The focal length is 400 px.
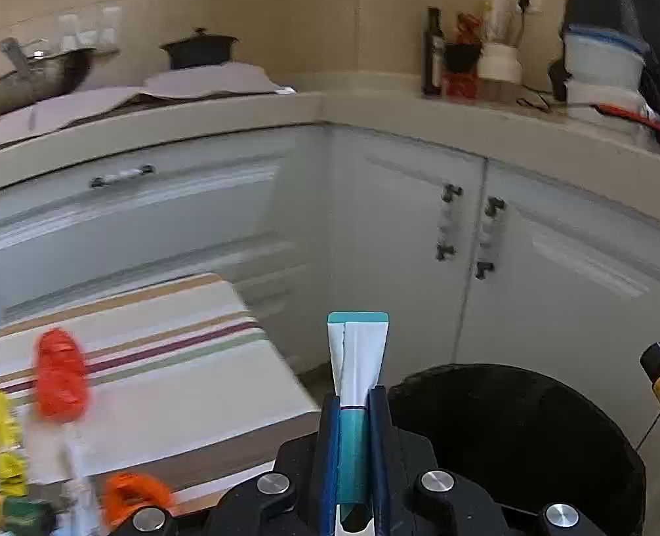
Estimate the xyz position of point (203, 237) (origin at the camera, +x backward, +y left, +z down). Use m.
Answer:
(-0.756, 0.245, -0.063)

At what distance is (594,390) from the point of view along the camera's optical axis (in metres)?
0.414

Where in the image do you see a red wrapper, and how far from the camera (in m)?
(61, 373), 0.242 m

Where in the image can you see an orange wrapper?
[132,494]

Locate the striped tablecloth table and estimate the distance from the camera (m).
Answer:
(191,337), 0.338 m

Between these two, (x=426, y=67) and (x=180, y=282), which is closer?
(x=180, y=282)

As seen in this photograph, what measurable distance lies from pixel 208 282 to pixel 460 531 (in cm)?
40.3

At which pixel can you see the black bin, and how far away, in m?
(519,442), 0.378 m

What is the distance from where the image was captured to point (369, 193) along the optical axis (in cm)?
73.5

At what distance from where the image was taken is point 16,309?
586 millimetres

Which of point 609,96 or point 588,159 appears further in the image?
point 609,96

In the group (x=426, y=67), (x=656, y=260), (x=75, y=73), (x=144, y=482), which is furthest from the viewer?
(x=426, y=67)

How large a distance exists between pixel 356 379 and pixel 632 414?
1.504 ft

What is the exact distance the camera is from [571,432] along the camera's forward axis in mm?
341

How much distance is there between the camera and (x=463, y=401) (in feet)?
1.296

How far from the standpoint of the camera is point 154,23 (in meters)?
0.956

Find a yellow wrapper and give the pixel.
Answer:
(2, 432)

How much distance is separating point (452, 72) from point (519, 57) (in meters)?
0.196

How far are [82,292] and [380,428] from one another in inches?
29.03

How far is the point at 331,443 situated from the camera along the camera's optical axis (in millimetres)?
92

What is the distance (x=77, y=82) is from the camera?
2.329 feet

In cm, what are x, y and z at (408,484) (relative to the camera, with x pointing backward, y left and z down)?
(-7.7, -1.7, 4.6)
